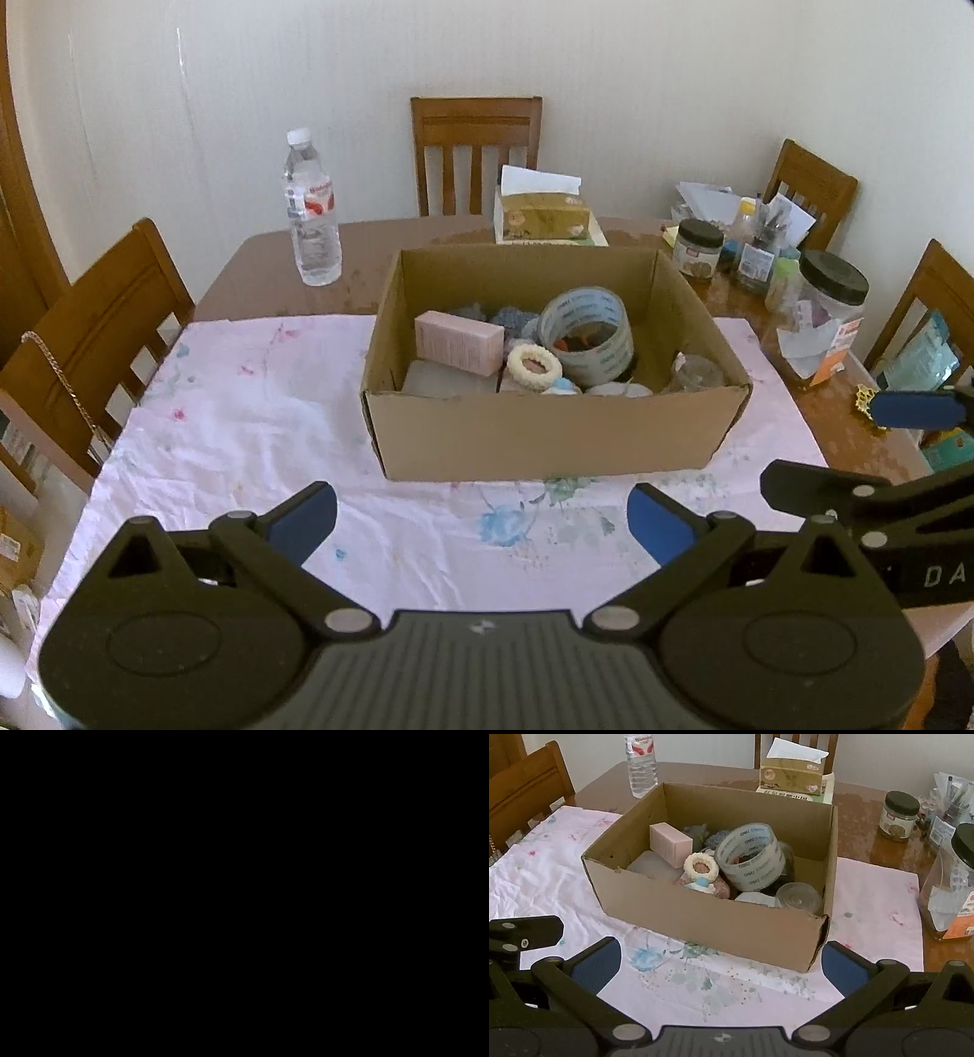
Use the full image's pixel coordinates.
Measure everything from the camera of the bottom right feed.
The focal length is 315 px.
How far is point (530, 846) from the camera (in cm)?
56.2
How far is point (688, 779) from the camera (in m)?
0.76
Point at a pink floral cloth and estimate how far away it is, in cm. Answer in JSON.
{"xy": [543, 859], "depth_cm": 52.5}
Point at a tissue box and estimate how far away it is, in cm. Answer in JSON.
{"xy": [793, 772], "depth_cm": 60.9}
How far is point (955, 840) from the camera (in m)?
0.32
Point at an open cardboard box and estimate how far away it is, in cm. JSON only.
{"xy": [707, 921], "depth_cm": 33.6}
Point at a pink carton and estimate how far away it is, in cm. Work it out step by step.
Pixel: (671, 844)
Endpoints: (659, 856), (677, 829)
Size in the image = sqrt((677 - 659)**2 + (856 - 829)**2) = 32 px
True size ~ 4.7 cm
Distance from the camera = focal length * true size / size in the image = 315 * 4.7 / 32 = 46.3 cm
